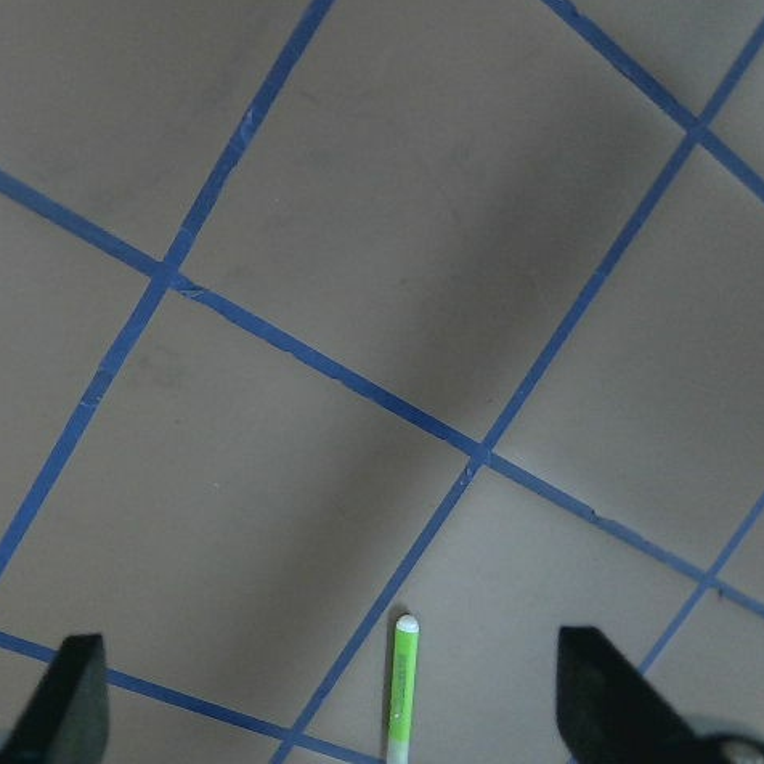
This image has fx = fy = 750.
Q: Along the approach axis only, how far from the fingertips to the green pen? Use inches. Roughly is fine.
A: 13
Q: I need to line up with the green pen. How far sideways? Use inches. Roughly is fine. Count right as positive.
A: 3
